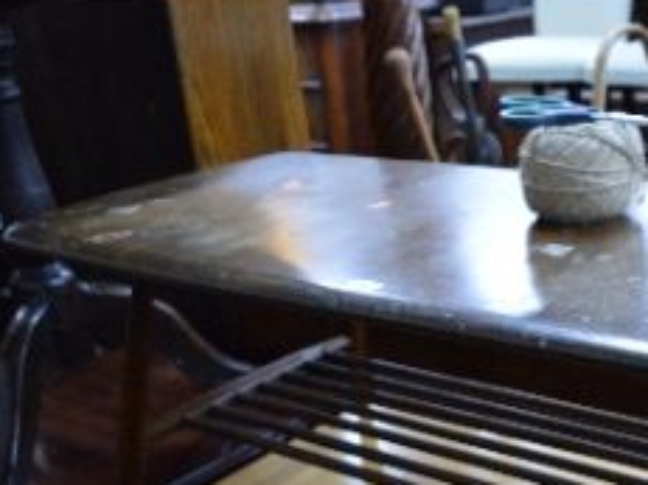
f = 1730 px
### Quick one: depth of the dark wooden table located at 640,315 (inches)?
I'd say 57.6 in.

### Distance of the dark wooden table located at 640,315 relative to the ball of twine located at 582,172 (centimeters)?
I'd say 27.7 cm.

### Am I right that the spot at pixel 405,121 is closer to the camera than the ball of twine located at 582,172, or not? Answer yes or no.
No

